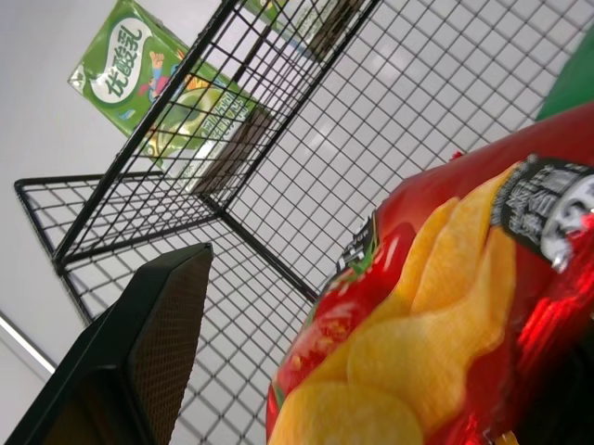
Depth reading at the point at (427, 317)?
~2.7 inches
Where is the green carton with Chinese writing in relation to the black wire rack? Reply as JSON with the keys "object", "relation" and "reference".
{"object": "green carton", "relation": "in", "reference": "black wire rack"}
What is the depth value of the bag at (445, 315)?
~2.6 inches
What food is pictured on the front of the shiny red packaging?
Yellow potato chips and tomatoes
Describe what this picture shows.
A tilted close-up shows a shiny red snack bag in front of a black wire rack that holds green cartons, with a dark gripper finger at the left.
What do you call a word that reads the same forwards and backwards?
A palindrome
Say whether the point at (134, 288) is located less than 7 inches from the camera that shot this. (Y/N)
Y
